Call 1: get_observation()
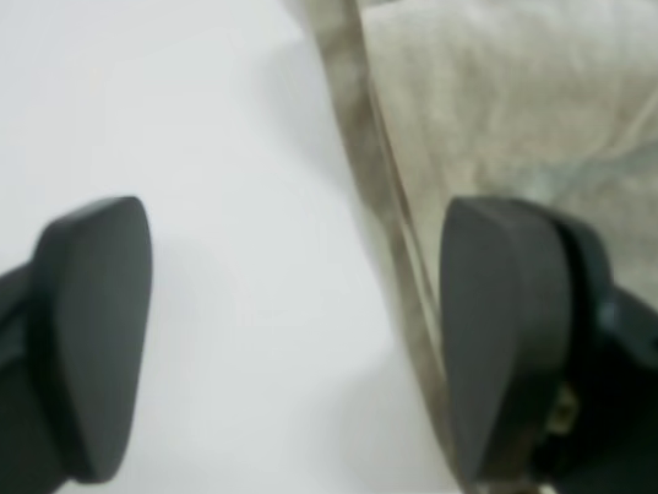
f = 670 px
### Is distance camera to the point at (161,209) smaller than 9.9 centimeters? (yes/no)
no

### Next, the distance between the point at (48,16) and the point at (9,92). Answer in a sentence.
Measured in 3D, the distance from the point at (48,16) to the point at (9,92) is 3.0 centimeters.

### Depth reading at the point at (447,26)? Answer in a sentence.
The distance between the lens and the point at (447,26) is 16.4 centimeters.

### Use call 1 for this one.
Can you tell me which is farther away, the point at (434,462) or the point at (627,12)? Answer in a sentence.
Ranking the point at (434,462) and the point at (627,12) by depth, the farther comes out as the point at (434,462).

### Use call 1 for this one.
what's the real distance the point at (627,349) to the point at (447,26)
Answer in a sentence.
The vector from the point at (627,349) to the point at (447,26) has a length of 10.9 centimeters.

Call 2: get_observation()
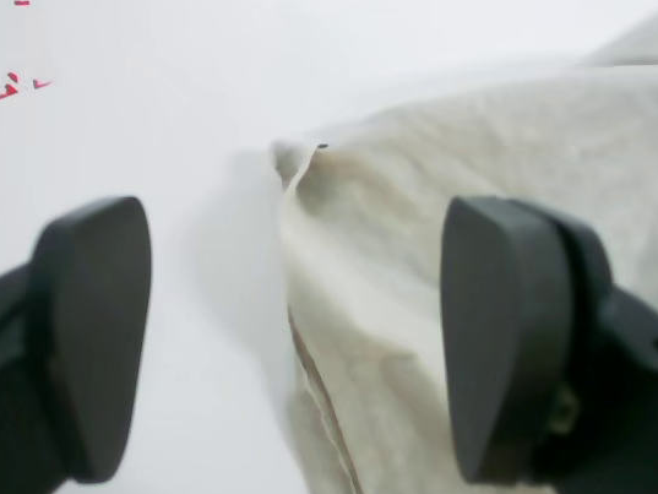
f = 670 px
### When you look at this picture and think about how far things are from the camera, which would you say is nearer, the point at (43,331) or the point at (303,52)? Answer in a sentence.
Comparing the point at (43,331) and the point at (303,52), the smaller distance from the camera belongs to the point at (43,331).

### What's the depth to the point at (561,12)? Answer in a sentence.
The range from the camera to the point at (561,12) is 19.6 centimeters.

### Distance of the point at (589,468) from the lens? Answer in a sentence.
In this image, the depth of the point at (589,468) is roughly 8.5 centimeters.

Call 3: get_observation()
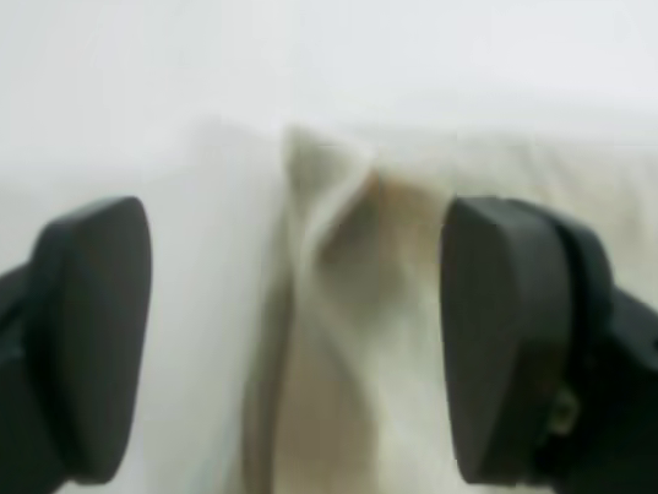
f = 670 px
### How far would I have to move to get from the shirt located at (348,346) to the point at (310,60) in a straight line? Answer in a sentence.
From the shirt located at (348,346) to the point at (310,60) it is 6.2 centimeters.

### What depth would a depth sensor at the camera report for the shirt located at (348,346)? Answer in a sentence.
From where the picture was taken, the shirt located at (348,346) is about 14.3 centimeters away.

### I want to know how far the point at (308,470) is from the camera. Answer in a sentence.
The point at (308,470) sits 14.3 centimeters from the camera.

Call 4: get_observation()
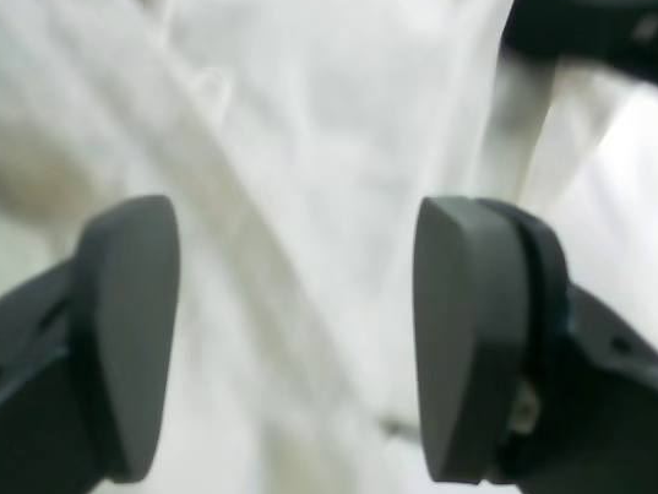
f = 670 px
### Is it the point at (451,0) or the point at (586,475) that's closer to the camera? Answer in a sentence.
Between the point at (451,0) and the point at (586,475), the one that comes first in depth is the point at (586,475).

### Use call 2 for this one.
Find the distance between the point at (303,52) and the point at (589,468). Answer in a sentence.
The distance from the point at (303,52) to the point at (589,468) is 16.6 centimeters.

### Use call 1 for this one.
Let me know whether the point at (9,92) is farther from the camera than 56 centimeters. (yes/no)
no

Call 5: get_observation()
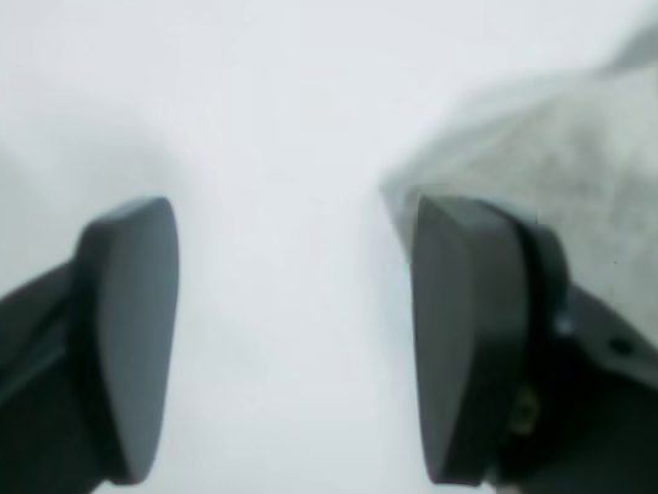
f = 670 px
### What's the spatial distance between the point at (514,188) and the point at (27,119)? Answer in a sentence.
The distance from the point at (514,188) to the point at (27,119) is 14.9 centimeters.

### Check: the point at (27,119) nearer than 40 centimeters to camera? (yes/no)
yes

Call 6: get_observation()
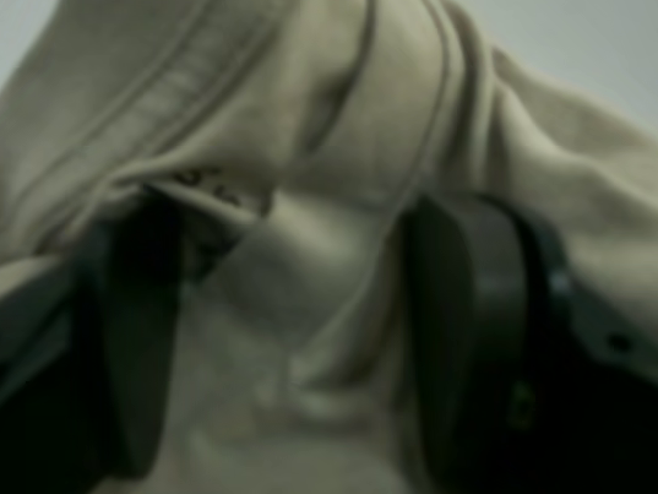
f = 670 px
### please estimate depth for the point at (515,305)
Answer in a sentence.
The z-distance from the camera to the point at (515,305) is 8.3 centimeters.

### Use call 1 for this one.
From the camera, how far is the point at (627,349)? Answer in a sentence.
The z-distance from the camera to the point at (627,349) is 7.6 centimeters.

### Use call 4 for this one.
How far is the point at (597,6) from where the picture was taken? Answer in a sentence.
The point at (597,6) is at a depth of 23.5 centimeters.

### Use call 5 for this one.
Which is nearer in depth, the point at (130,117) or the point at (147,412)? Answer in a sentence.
Checking the point at (130,117) against the point at (147,412), the one with less depth is the point at (147,412).

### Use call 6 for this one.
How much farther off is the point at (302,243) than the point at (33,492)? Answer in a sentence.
Seen from the camera, the point at (302,243) lies further off than the point at (33,492) by about 3.1 centimeters.

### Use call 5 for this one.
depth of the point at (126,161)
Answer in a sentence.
The point at (126,161) sits 20.3 centimeters from the camera.

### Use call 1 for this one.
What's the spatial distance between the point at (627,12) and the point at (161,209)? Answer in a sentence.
The vector from the point at (627,12) to the point at (161,209) has a length of 14.1 centimeters.

